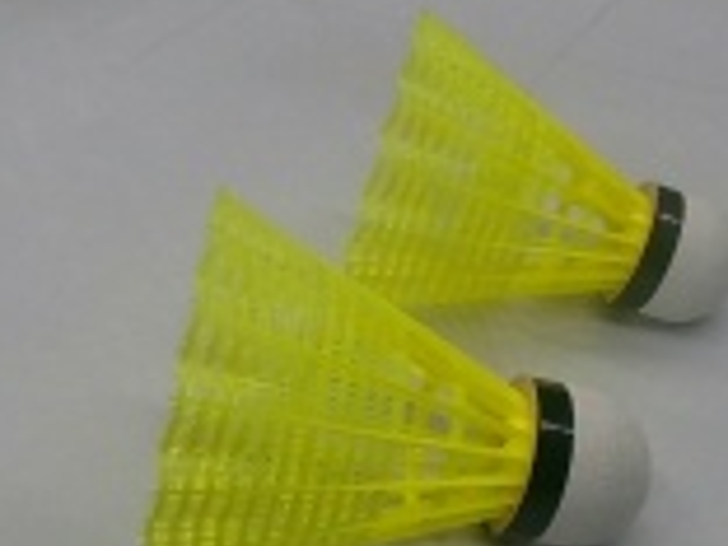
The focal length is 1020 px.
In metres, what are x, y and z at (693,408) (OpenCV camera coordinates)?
(0.063, 0.026, 0.198)

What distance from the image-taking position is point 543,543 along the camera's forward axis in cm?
16.4

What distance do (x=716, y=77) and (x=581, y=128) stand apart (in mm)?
53

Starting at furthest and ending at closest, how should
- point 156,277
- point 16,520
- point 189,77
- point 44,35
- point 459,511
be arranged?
point 44,35 → point 189,77 → point 156,277 → point 16,520 → point 459,511

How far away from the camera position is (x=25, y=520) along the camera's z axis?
0.587 feet

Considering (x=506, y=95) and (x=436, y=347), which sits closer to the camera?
(x=436, y=347)

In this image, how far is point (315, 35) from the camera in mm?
332

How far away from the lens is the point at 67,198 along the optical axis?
259 millimetres

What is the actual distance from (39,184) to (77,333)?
0.210ft

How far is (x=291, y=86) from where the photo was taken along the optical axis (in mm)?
305

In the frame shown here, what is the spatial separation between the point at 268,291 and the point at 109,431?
67mm

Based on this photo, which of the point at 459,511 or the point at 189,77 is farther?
the point at 189,77

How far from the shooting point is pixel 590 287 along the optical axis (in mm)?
205

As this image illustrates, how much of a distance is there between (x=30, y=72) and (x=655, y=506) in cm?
23.3

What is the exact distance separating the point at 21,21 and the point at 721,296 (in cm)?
25.5

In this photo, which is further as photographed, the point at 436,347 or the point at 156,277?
the point at 156,277

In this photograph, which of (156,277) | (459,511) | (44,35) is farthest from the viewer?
(44,35)

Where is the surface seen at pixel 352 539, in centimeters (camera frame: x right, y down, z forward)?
(-0.2, 4.0, 15.4)

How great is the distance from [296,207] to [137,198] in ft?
0.135

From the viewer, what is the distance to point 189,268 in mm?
236

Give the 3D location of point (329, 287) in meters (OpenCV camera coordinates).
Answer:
(-0.005, 0.002, 0.153)

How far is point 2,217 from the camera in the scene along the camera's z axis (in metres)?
0.254

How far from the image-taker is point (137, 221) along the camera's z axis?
0.824 feet
